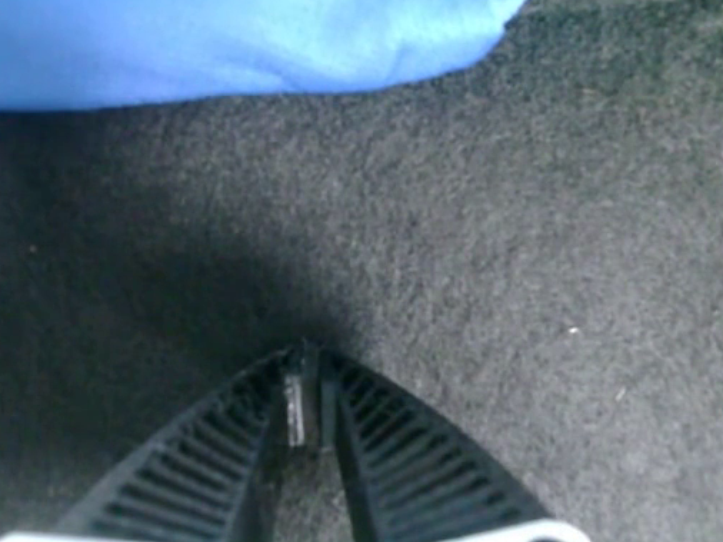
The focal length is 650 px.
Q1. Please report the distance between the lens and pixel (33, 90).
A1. 10.4cm

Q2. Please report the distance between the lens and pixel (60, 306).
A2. 12.4cm

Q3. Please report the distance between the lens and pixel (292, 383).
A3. 11.6cm

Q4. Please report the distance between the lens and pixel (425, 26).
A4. 10.2cm

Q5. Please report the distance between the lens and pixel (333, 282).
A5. 12.4cm

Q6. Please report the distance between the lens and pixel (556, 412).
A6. 12.7cm

